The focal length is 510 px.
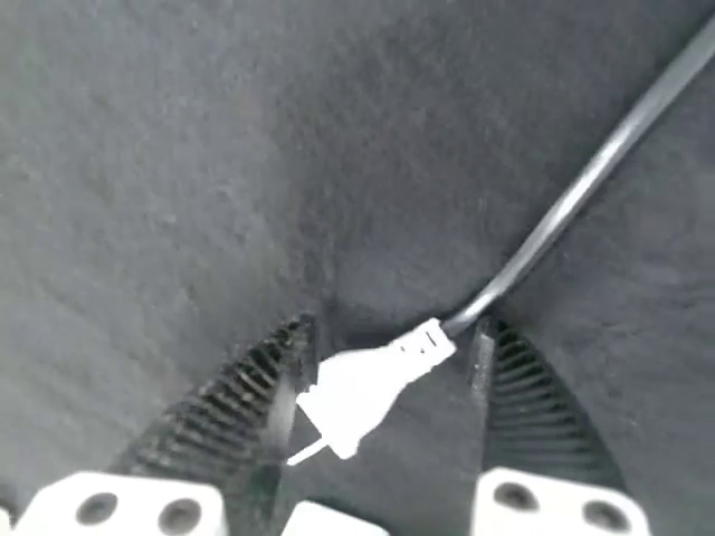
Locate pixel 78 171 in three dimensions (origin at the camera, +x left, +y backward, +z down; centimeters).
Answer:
(6.5, -12.1, -2.1)

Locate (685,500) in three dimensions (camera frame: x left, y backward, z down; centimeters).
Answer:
(-9.2, -13.9, 6.6)

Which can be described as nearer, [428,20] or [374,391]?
[428,20]

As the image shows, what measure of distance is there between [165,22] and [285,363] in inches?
2.89

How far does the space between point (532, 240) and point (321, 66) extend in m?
0.058

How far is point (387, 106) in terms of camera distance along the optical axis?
104mm

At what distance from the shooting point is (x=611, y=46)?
93mm

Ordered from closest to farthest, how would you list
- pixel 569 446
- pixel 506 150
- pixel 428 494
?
pixel 569 446, pixel 506 150, pixel 428 494

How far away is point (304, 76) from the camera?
10.4 centimetres

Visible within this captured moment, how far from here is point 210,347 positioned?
0.140 m

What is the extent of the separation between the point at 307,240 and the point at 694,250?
0.084 meters

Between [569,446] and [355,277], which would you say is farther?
[355,277]

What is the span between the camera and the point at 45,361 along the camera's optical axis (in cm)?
15.3

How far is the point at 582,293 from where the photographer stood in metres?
0.116

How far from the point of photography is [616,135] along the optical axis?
0.099m

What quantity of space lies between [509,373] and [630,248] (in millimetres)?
40

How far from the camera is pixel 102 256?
0.131m

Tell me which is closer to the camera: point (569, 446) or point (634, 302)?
point (569, 446)

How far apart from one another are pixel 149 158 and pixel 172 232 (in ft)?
0.061

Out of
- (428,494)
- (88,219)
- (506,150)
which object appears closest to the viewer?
(506,150)

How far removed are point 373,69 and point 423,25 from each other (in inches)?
0.49

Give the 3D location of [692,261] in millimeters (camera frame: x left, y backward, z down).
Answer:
(-73, -109, 0)

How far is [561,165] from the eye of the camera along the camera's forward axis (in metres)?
0.104
